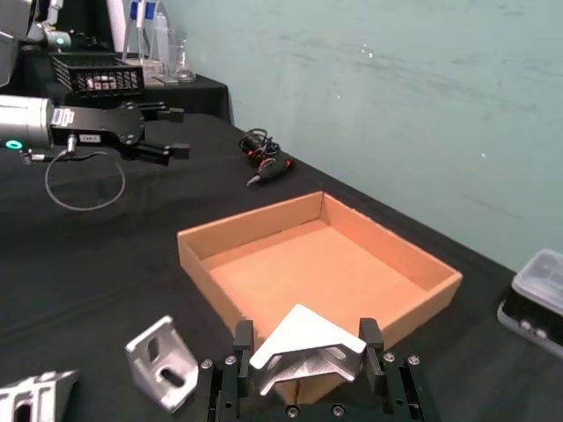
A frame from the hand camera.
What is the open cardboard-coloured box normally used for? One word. Storage
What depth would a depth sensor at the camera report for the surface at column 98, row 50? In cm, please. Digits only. 127.6
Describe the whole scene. A gripper at the bottom of the view holds a silver metal bracket in front of a shallow orange-brown box on a black-covered table. More metal brackets lie to the left, and another robot arm reaches in from the upper left. A pale blue-green wall runs along the back, with glassware and a black basket in the far corner.
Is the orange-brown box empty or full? It looks empty
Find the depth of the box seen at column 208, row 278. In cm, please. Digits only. 30.6
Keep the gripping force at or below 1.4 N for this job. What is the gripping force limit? 1.4 N
